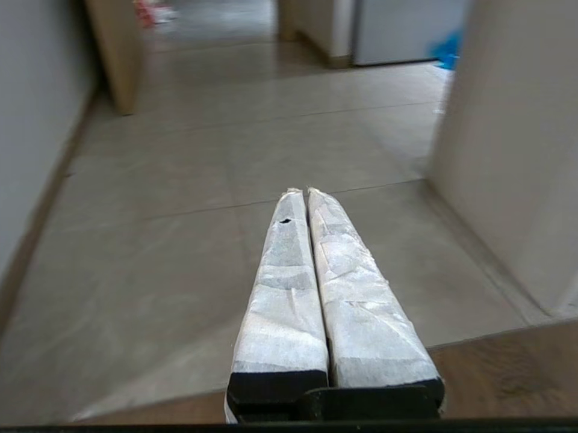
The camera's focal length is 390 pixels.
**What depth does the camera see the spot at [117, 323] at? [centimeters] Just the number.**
90.2

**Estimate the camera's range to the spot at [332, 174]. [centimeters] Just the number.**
141.5

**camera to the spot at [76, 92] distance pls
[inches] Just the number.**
65.8

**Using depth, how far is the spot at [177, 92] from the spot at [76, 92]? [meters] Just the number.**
0.507

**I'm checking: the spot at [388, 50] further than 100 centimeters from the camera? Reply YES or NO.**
YES

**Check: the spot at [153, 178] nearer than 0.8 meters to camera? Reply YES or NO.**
NO

